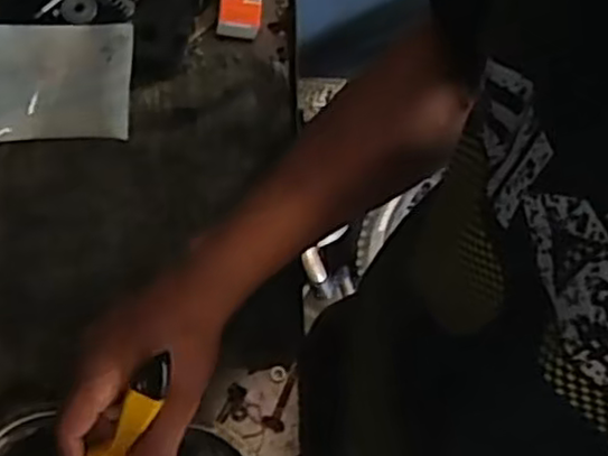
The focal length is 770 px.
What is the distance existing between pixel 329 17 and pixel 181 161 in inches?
23.05

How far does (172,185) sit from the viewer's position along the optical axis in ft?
2.13

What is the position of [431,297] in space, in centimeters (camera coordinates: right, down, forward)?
(6.1, 3.4, 38.4)

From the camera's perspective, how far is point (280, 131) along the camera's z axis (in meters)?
0.68

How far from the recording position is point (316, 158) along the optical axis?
1.568ft

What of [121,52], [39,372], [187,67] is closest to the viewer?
[39,372]

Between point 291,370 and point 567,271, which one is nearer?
point 567,271

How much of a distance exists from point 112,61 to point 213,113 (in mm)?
100

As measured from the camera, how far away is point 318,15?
3.794 ft

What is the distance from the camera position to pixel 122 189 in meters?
0.64

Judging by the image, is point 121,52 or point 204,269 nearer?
point 204,269

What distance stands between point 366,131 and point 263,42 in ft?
0.94

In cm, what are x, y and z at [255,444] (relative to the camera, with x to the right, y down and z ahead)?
(-3.6, 15.9, 56.7)

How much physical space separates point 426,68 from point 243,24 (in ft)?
0.95

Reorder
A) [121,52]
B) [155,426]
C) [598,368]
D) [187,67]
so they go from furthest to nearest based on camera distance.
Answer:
[187,67] > [121,52] > [155,426] > [598,368]

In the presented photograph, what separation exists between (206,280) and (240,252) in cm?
2.7

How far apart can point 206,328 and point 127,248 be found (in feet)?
0.59

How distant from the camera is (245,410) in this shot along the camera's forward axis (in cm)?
57.8

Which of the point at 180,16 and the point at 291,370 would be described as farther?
the point at 180,16

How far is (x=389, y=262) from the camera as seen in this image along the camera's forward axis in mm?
448

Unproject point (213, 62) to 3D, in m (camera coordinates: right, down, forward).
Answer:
(-0.085, -0.156, 0.710)

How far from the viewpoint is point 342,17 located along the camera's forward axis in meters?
1.17

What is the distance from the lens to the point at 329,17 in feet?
3.81
